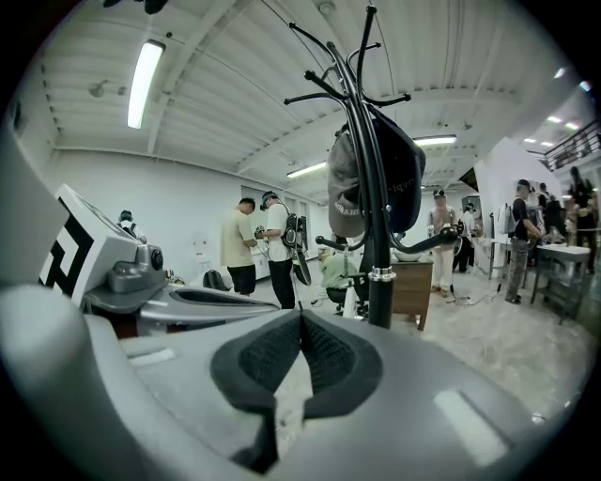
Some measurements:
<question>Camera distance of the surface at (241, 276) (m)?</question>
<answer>1.44 m.</answer>
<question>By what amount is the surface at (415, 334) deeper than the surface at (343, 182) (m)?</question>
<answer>0.75 m.</answer>
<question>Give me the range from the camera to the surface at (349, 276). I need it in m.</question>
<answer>1.29 m.</answer>
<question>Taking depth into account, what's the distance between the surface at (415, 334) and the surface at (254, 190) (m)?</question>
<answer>4.36 m.</answer>
